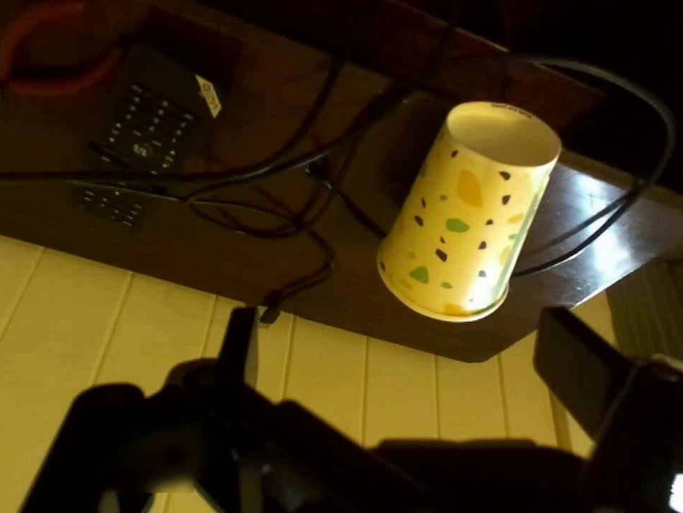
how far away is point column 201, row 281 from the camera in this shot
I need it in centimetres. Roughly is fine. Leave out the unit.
47
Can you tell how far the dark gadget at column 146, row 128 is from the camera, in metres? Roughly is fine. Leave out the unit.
0.29
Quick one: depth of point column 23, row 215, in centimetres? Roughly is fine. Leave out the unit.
41
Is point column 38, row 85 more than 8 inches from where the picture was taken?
yes
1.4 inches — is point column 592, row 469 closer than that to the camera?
no
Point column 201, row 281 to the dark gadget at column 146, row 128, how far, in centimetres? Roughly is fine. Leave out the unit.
20
